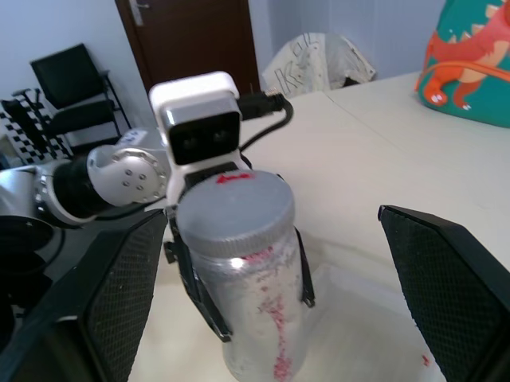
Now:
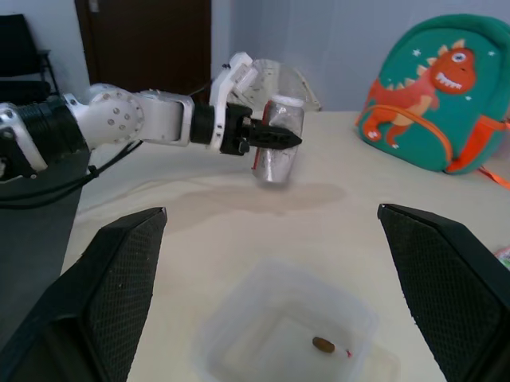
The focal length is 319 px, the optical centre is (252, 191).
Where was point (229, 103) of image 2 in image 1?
moved
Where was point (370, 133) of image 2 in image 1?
[433, 97]
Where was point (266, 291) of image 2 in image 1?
[328, 293]
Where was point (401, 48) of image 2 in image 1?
out of view
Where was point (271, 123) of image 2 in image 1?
moved
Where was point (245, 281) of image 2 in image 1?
hidden
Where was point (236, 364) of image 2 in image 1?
[302, 373]
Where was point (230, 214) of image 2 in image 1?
hidden
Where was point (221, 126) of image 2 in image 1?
moved
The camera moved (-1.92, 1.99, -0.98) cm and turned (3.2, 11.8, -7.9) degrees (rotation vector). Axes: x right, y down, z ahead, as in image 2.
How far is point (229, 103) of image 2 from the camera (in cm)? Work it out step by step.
In image 1: it moved, so can't triangulate
Depth by eye ≈ 38.9 cm
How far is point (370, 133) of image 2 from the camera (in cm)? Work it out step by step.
In image 1: (433, 97)
Lens distortion: small
Without the rotation = (433, 97) rotated by (-3.2, -11.8, 7.9) degrees = (361, 142)
Disparity in x = 361 − 370 = -9 px, too small to triangulate
Depth by eye ≈ 65.6 cm
